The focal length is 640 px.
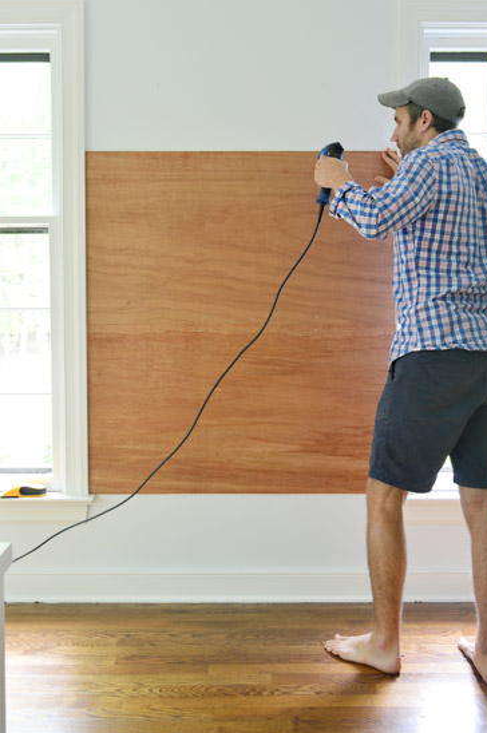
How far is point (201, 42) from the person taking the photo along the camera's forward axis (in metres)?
2.44

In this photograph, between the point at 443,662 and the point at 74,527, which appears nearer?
the point at 443,662

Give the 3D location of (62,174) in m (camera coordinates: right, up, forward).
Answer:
(-0.71, 0.76, 2.47)

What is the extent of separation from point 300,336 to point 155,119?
3.37ft

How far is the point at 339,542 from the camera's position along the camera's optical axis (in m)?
2.62

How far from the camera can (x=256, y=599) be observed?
2.59 meters

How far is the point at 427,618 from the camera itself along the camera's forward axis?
8.14ft

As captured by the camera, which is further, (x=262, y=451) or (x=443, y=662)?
(x=262, y=451)

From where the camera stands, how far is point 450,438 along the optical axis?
193 centimetres

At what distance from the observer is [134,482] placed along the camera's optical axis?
2.58 meters

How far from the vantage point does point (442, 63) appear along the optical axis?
2.60 m

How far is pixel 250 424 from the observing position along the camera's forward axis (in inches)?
101

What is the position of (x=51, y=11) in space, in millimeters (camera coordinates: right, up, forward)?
(-743, 1374, 2393)

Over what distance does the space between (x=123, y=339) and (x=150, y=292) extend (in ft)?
0.70

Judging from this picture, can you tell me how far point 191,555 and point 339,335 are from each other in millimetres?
1061

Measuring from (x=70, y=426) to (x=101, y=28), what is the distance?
157 centimetres

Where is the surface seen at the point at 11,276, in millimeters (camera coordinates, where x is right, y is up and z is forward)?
(-960, 373, 2609)

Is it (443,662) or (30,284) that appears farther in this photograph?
(30,284)

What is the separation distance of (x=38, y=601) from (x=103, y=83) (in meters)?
2.07

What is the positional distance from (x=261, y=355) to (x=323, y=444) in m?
0.44

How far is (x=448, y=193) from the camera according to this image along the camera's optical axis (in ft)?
6.05
